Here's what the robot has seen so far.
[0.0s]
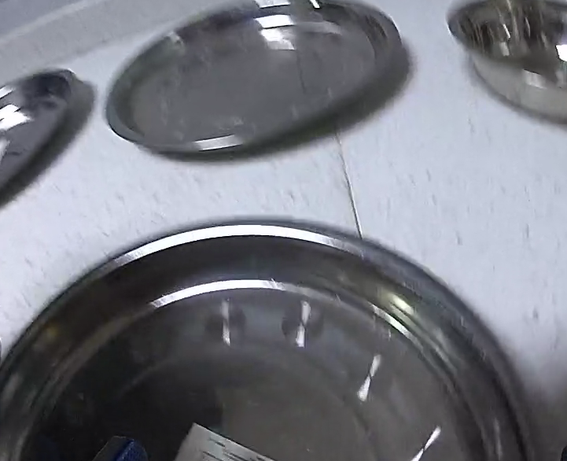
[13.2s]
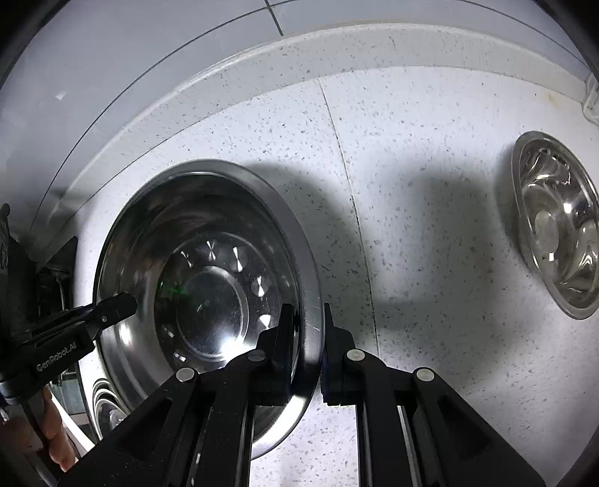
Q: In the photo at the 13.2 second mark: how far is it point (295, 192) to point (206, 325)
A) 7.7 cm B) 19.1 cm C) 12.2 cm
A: C) 12.2 cm
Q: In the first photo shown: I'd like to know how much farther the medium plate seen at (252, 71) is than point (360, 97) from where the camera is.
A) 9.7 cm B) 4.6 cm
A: B) 4.6 cm
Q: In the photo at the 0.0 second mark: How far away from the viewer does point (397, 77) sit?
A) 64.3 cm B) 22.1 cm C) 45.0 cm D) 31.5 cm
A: D) 31.5 cm
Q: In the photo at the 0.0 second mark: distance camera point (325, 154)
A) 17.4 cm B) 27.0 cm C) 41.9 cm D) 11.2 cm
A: B) 27.0 cm
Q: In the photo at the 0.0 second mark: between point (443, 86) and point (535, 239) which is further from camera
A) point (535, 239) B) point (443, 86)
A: B) point (443, 86)
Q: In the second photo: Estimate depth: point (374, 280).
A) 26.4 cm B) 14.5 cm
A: B) 14.5 cm
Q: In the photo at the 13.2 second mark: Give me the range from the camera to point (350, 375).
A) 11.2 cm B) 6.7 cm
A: B) 6.7 cm
